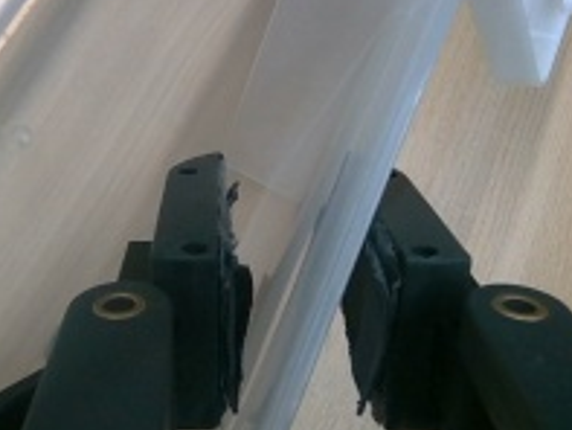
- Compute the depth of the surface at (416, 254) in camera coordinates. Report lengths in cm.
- About 8.6cm.
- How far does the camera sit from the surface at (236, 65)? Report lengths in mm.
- About 192mm.
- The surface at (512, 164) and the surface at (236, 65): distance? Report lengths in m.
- About 0.092m.
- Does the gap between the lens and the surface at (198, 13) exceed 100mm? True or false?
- True.
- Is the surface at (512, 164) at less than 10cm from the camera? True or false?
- False.
